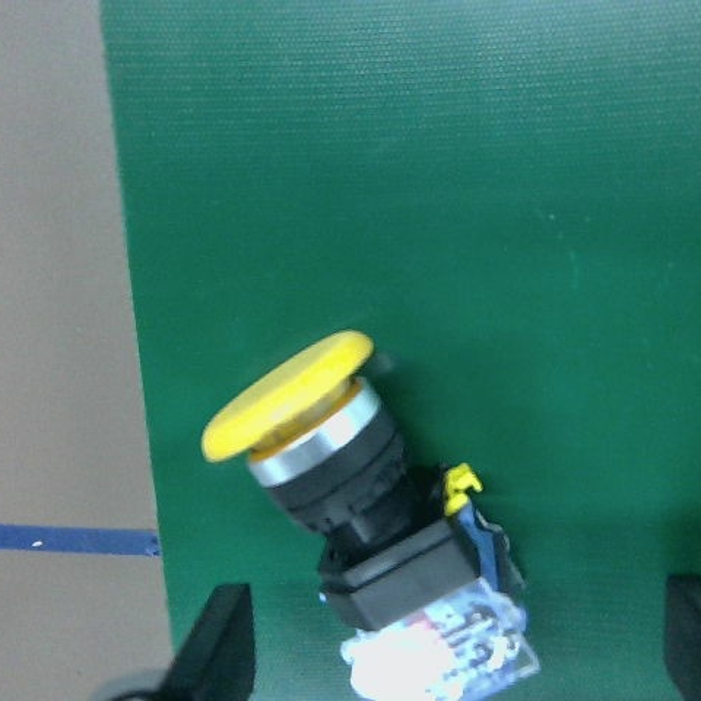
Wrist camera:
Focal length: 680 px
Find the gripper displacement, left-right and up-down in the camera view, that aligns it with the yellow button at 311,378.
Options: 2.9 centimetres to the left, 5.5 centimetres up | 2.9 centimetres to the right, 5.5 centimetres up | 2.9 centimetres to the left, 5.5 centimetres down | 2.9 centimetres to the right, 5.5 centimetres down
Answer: 2.9 centimetres to the left, 5.5 centimetres up
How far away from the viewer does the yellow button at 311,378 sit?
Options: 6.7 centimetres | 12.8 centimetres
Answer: 12.8 centimetres
